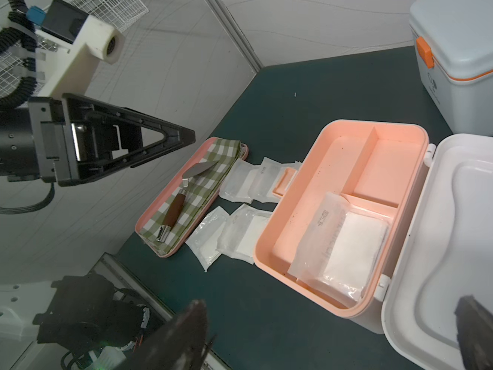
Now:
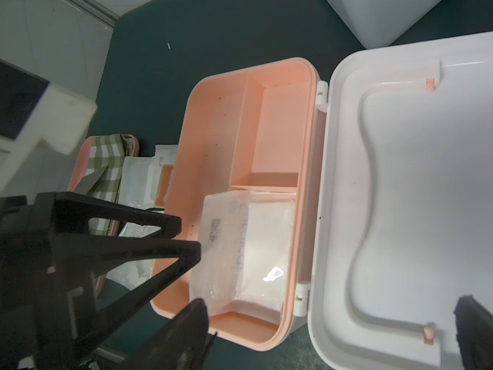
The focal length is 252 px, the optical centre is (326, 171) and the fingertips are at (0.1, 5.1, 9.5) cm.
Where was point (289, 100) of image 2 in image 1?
[398, 151]
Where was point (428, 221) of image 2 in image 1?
out of view
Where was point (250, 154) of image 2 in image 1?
[357, 179]
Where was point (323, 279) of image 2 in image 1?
[399, 284]
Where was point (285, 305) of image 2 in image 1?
[368, 288]
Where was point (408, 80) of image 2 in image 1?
out of view
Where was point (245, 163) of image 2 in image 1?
[353, 184]
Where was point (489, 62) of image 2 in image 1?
out of view
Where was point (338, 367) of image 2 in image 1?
[401, 352]
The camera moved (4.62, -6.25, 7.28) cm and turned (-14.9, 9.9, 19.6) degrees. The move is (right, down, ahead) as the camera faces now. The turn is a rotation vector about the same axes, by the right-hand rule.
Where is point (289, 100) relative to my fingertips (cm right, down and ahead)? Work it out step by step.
Match in image 1: (398, 151)
Lens distortion: small
With the camera's turn undone = (398, 151) rotated by (14.9, -9.9, -19.6) degrees = (334, 68)
Disparity in x = 334 - 289 = 45 px
Pixels from centre = 334 - 326 = 8 px
Depth = (focal length · move right - pixels from centre · move ahead) / disparity = (252 · 4.62 - 8 · 7.28) / 45 = (1164.24 - 58.24) / 45 = 1106 / 45 = 24.6 cm
Right of the camera ≈ -3.6 cm
Down from the camera ≈ -6.5 cm
From the fingertips = (right, down, depth) - fingertips = (-3.6, -6.5, 24.6) - (0.1, 5.1, 9.5) = (-3.7, -11.6, 15.1) cm
Between the fingers? no
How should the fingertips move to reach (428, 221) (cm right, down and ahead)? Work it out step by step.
Match in image 1: out of view, so can't triangulate
Depth by eye ≈ 18.5 cm
Right of the camera ≈ 7.4 cm
Down from the camera ≈ 3.4 cm
From the fingertips = (right, down, depth) - fingertips = (7.4, 3.4, 18.5) - (0.1, 5.1, 9.5) = (7.3, -1.7, 9.0) cm
Between the fingers? no
